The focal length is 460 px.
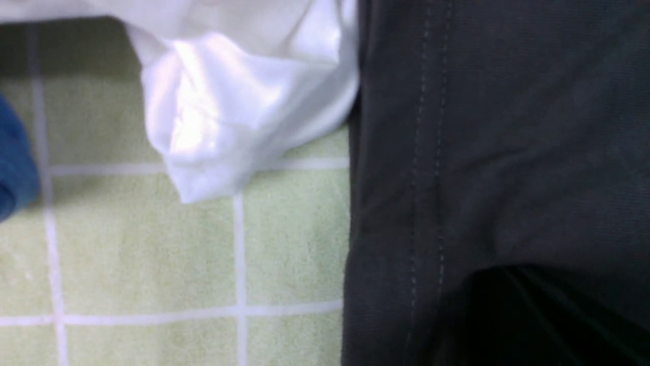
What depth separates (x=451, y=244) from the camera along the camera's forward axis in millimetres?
108

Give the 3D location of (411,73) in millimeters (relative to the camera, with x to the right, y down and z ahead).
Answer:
(20, -27, 107)

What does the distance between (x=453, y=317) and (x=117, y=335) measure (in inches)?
3.28

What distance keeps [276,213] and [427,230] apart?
1.49 inches

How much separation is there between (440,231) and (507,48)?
0.046 meters

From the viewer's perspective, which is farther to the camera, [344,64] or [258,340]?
[258,340]

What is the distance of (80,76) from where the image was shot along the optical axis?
0.359 feet

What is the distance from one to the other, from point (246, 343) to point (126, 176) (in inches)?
2.05

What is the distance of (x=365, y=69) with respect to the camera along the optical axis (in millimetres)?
105

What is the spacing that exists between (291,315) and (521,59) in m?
0.085

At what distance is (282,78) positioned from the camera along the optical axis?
0.089 meters

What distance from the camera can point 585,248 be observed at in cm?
10.8

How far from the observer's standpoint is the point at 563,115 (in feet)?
0.363

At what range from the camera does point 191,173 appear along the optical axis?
0.100 meters

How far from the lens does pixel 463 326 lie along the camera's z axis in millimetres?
110

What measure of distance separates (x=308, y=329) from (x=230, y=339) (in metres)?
0.020

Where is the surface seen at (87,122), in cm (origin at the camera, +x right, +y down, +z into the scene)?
(-5.7, -1.6, 11.1)

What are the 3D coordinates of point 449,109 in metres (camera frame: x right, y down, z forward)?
(0.029, -0.019, 0.110)

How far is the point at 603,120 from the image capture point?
110 mm
